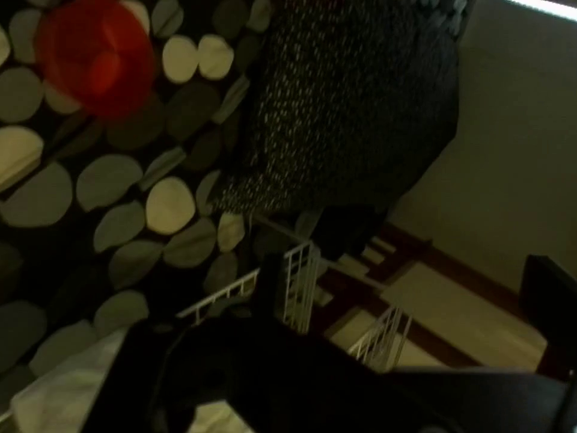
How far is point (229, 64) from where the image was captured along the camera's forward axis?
2.077 ft

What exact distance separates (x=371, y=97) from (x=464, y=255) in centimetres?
90.4

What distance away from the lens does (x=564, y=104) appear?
1.12 m

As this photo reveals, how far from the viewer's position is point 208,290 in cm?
83.5

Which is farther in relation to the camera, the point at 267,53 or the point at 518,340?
the point at 518,340

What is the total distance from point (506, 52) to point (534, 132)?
233mm

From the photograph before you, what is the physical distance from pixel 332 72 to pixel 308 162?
14.5cm

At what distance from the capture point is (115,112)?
539 millimetres

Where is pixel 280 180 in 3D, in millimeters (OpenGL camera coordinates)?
(-11, 57, -710)

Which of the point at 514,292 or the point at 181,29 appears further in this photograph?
the point at 514,292

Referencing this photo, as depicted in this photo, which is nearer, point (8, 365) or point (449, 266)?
point (8, 365)

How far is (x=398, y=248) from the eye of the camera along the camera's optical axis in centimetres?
147.6

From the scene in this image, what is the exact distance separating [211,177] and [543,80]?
95.9 cm

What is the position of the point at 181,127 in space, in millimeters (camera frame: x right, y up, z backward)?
(-147, 123, -624)

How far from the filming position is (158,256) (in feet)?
2.30

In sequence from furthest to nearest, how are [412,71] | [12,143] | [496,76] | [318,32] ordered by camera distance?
[496,76], [412,71], [318,32], [12,143]

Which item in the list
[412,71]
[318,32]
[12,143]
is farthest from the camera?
[412,71]

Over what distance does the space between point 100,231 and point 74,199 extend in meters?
0.06

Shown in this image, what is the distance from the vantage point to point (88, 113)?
0.52 m

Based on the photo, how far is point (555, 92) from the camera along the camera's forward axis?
112.8 cm

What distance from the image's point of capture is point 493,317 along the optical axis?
1296mm

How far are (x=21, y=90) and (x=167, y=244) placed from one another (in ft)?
0.99

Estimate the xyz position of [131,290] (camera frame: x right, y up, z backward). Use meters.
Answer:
(-0.237, -0.113, -0.690)
